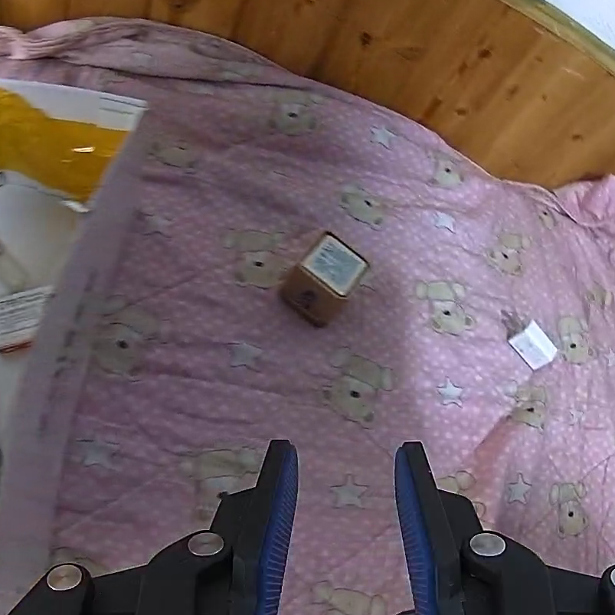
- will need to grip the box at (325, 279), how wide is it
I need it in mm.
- approximately 44 mm
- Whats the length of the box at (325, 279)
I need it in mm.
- approximately 63 mm
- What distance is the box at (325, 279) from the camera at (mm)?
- approximately 337 mm
